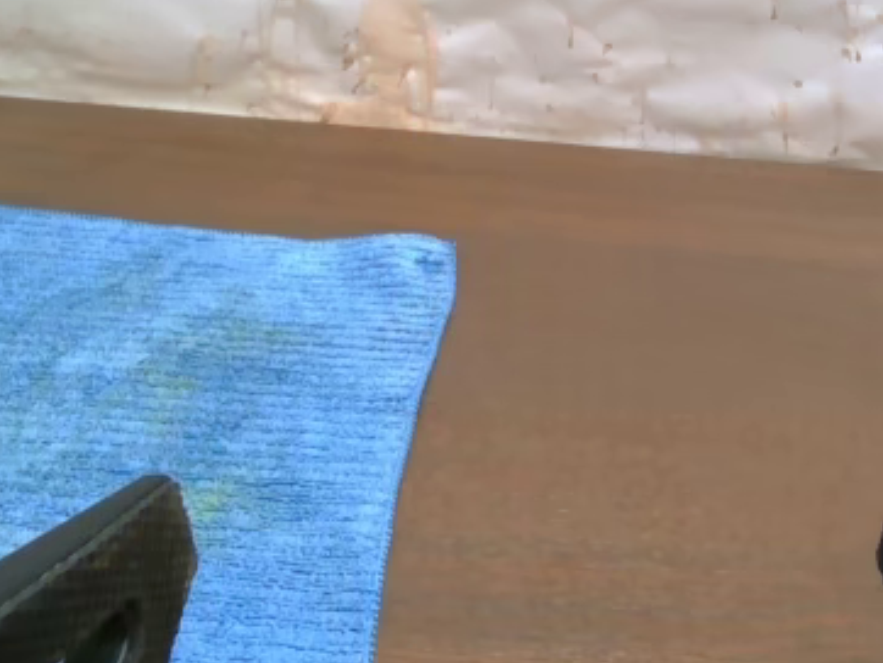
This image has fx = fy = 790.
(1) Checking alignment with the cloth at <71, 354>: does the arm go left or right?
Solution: left
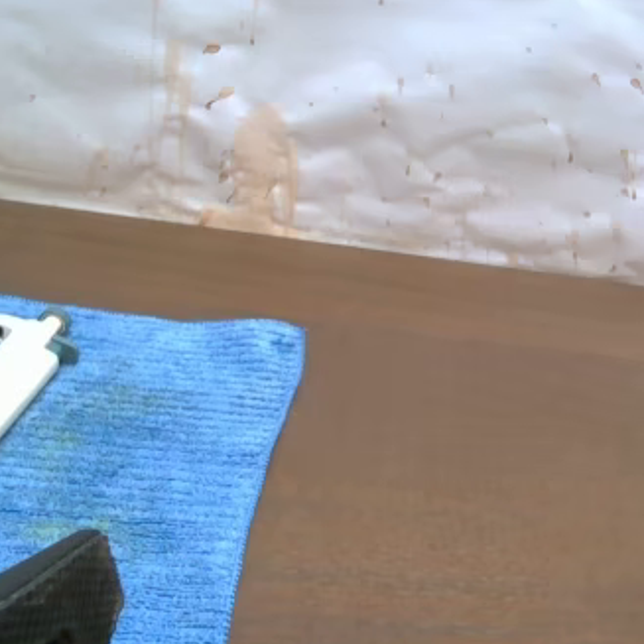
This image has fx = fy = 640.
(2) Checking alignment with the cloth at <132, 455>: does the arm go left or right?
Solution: left
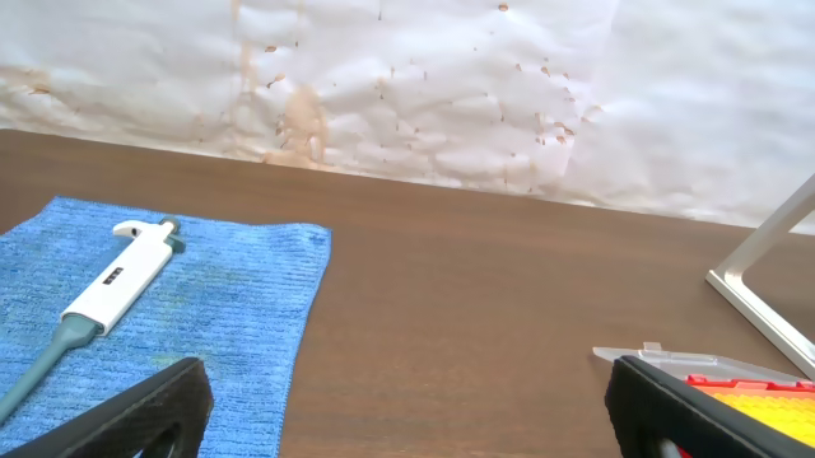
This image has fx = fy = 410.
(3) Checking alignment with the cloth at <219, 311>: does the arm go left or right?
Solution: left
